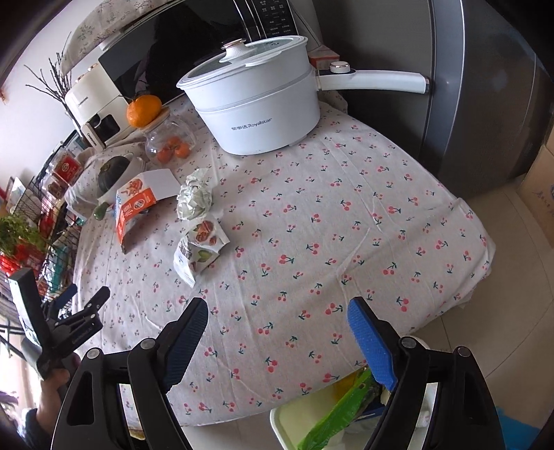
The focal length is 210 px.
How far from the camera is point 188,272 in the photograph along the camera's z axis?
270 mm

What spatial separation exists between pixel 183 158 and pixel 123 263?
0.27 metres

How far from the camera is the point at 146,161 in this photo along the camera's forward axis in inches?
18.49

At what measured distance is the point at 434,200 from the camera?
0.750 ft

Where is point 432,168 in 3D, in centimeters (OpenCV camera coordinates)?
(34.4, -16.8, 36.2)

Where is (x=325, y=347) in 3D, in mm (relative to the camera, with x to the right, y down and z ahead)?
(48, 106, 196)

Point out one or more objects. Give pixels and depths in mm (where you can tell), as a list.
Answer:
- small white nut packet (199, 247): 276 mm
- green wrapper (332, 419)
- crumpled white tissue (194, 199): 294 mm
- white trash bin (294, 419): 220 mm

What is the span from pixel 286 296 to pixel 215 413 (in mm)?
173

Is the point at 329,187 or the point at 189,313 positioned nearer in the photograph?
the point at 189,313

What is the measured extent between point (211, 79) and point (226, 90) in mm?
29

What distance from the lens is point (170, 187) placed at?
38.3 cm

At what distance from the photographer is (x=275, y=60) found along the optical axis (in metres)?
0.20

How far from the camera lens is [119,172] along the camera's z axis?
1.246 ft

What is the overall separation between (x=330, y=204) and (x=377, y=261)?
10.1cm

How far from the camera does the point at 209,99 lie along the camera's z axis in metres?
0.25

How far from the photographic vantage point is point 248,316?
236 mm

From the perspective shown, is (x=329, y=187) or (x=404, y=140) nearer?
(x=329, y=187)

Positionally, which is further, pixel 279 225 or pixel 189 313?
pixel 279 225
